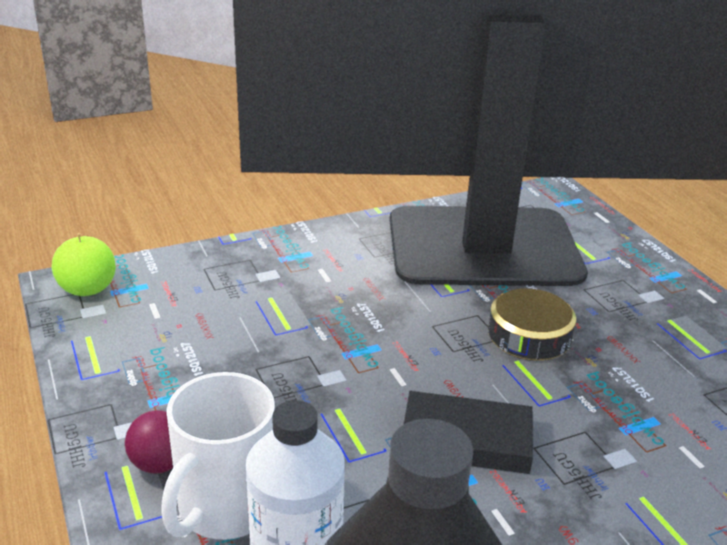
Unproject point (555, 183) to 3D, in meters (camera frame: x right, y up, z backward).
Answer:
(0.264, 0.123, -1.191)

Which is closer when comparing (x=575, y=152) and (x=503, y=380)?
(x=503, y=380)

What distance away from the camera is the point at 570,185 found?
1185 millimetres

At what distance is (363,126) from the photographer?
94.7 centimetres

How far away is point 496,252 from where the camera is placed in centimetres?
100.9

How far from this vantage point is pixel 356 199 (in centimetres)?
294.9

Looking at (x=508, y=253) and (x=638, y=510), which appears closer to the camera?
(x=638, y=510)

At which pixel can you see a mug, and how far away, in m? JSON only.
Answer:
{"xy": [214, 461], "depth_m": 0.617}

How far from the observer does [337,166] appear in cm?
97.2

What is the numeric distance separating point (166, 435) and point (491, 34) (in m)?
0.499

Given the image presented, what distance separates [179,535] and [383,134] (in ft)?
1.634

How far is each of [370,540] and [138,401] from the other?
50.8cm

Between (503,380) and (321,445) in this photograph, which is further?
(503,380)

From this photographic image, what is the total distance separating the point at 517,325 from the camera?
2.781ft

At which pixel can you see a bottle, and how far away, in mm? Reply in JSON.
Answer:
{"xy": [294, 480], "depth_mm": 568}

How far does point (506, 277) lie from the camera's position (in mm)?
966

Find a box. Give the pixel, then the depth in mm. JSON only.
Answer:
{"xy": [484, 427], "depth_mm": 745}

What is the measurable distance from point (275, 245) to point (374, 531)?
72.2cm

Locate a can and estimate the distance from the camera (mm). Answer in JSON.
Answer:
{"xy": [532, 324], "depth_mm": 850}

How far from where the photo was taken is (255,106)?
0.931m

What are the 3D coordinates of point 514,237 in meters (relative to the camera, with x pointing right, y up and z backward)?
(0.182, 0.042, -1.042)
